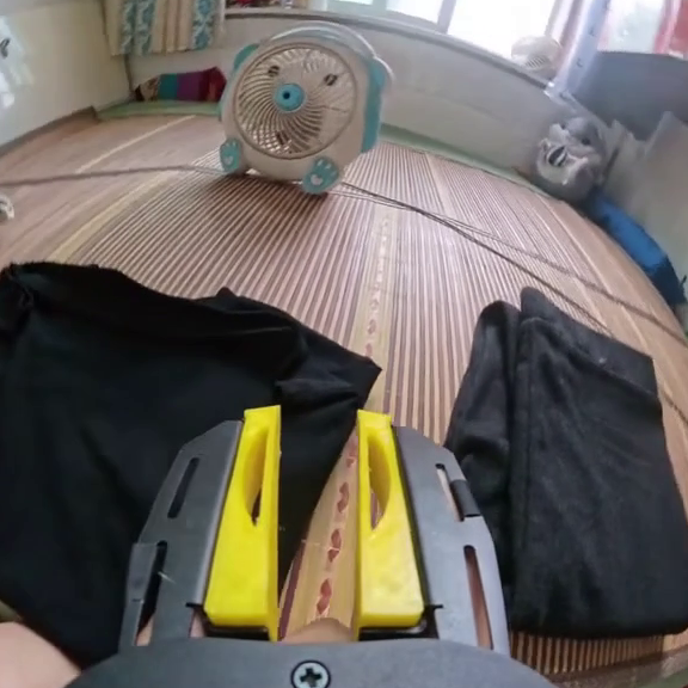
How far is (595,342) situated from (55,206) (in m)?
0.970

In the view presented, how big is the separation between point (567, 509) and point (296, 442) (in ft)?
0.760

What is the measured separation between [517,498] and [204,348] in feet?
1.017

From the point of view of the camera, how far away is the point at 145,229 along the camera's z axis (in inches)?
18.20

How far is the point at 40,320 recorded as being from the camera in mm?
300

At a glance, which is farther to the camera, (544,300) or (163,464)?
(544,300)

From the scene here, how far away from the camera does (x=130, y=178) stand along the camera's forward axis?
0.619m

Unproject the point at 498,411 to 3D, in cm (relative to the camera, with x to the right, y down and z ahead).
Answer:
(15.4, 6.1, 30.9)

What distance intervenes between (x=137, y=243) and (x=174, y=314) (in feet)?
0.718

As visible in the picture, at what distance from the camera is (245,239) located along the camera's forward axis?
479 millimetres

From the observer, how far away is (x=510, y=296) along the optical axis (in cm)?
50.6

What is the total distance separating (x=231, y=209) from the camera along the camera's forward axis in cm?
54.1

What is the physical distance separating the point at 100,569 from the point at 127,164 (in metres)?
0.905

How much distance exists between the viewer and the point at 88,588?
0.484 feet

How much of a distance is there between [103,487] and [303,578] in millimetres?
175

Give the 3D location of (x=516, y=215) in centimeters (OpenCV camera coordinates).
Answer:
(48.3, -38.2, 87.1)

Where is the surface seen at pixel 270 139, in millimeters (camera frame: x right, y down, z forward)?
(-134, -407, 599)

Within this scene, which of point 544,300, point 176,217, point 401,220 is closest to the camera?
point 544,300

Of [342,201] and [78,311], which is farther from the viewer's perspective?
[342,201]

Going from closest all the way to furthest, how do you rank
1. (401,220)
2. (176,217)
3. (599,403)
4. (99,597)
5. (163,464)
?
1. (99,597)
2. (163,464)
3. (599,403)
4. (176,217)
5. (401,220)

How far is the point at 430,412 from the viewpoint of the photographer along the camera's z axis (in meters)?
0.320

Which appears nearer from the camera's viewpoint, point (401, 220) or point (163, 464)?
point (163, 464)

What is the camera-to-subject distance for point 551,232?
2.853 ft
